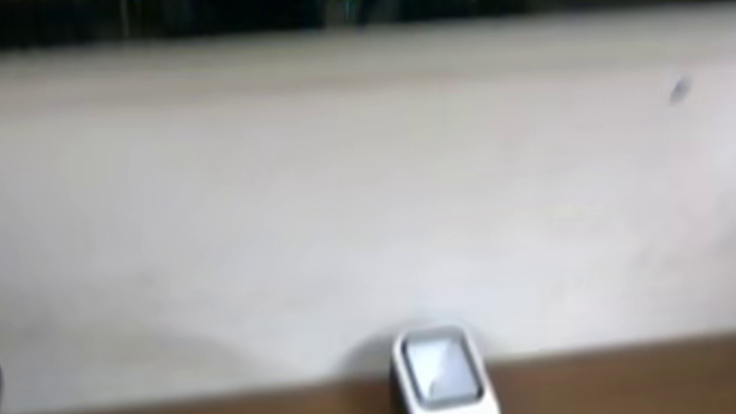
Now find how far point (460, 153) is from point (395, 286). (in centimetres) Round it. Write numbers in words. -> sixteen centimetres
Camera distance of point (323, 116), in centimetres? Round it. Write numbers in words. -> sixty-five centimetres
Could you check if point (395, 286) is closer to the camera than 60 centimetres? Return a boolean. -> false
